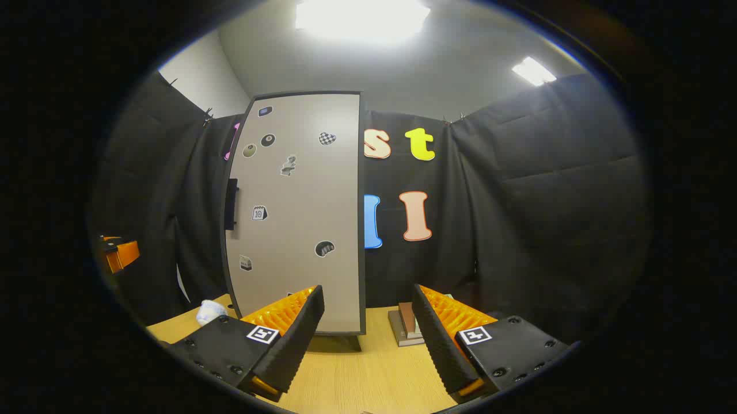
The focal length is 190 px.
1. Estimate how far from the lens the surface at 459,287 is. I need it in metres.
0.831 meters
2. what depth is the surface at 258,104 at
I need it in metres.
0.429 meters
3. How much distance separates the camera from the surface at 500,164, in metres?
0.715 meters
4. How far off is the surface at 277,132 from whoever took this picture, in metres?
0.427 meters
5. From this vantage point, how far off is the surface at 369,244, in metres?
0.871 meters
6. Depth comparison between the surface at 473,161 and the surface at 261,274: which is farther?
the surface at 473,161
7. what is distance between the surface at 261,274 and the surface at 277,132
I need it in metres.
0.441 meters
